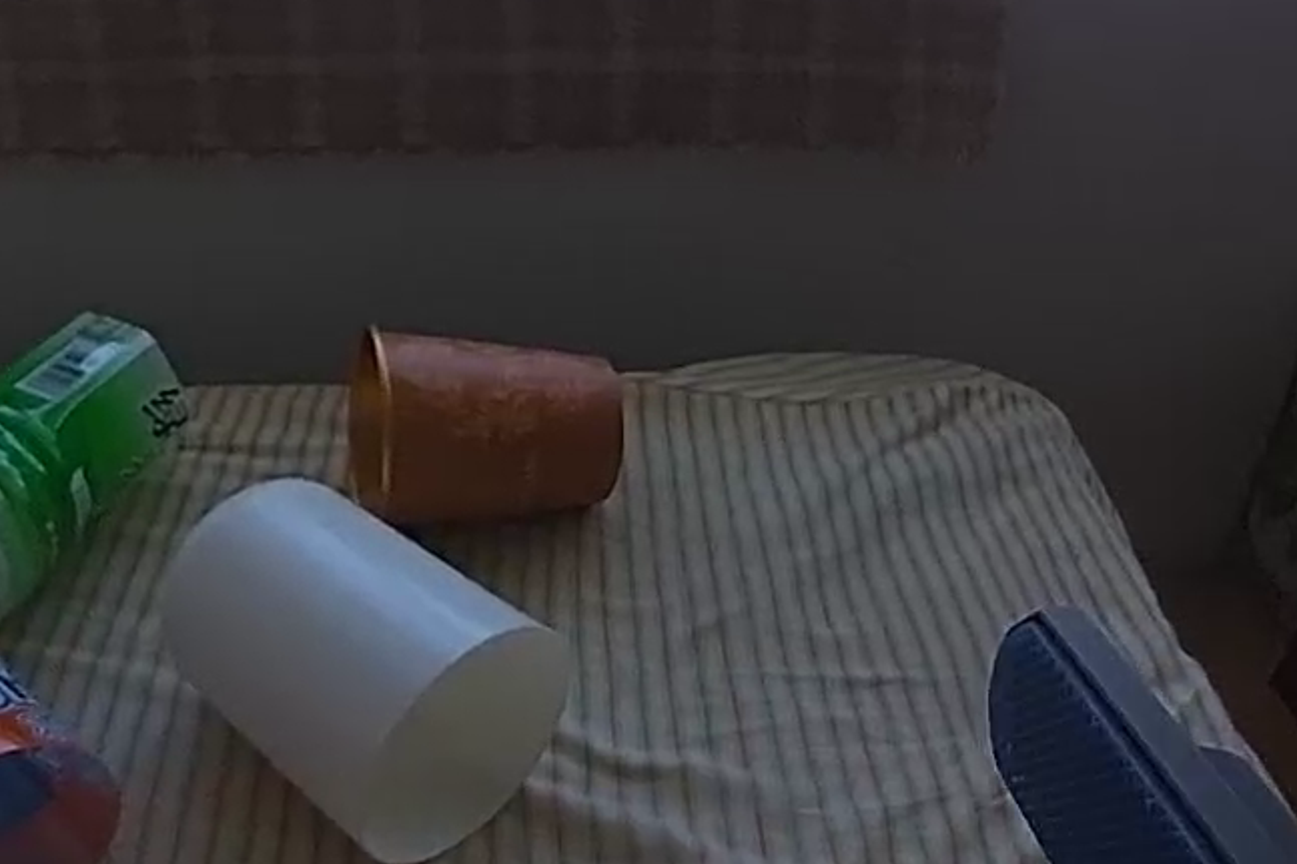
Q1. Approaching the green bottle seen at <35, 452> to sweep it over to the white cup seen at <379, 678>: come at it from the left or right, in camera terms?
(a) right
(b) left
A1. b

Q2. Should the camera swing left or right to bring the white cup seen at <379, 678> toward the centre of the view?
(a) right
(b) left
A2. b

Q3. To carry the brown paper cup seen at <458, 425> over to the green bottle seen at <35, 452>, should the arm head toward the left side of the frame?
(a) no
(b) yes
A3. b

